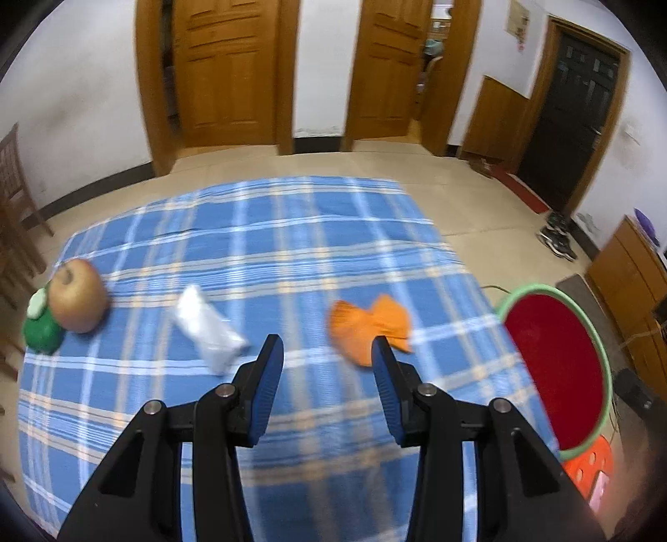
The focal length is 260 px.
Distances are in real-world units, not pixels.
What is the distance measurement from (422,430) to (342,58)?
178.2cm

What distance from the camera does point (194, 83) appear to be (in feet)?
4.172

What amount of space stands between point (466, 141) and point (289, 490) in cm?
257.0

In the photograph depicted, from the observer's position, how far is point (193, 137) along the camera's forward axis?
1605mm

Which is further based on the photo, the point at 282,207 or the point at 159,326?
the point at 282,207

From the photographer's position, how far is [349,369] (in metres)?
0.183

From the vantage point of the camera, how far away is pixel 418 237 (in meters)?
0.287

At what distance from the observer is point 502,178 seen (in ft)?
6.353

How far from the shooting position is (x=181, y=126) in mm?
1534

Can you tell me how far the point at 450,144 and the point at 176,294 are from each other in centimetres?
241.2

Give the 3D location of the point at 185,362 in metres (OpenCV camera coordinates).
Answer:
(-0.113, 0.068, 0.169)

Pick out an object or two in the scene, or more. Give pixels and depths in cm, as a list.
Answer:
- seemingly white packet (208, 329): 16.6 cm
- blue plaid tablecloth (292, 233): 26.9 cm
- orange wrapper (367, 323): 18.5 cm

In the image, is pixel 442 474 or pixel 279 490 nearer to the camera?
pixel 442 474

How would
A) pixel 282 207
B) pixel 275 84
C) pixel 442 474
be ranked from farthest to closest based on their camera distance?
pixel 275 84
pixel 282 207
pixel 442 474

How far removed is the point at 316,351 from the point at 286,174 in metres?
1.447

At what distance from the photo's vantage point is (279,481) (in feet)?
0.407

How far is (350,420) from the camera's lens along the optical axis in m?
0.158

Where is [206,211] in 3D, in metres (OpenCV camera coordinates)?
(-0.153, -0.080, 0.284)
